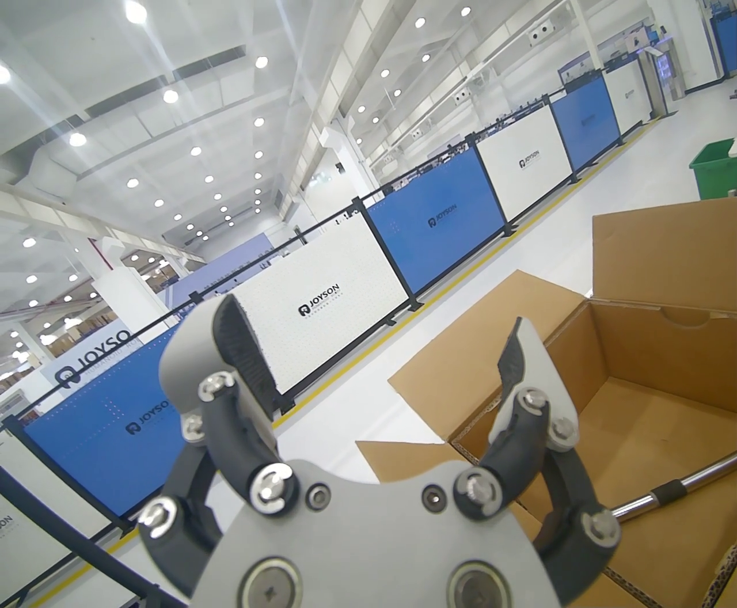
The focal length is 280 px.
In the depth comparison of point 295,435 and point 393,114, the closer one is point 295,435.
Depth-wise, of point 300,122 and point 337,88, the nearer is point 337,88.
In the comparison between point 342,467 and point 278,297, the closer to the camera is point 342,467.
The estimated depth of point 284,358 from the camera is two hundred thirty-two centimetres.
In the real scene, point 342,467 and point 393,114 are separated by one thousand three hundred thirty centimetres, point to point.
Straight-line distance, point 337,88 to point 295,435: one thousand one hundred eleven centimetres.
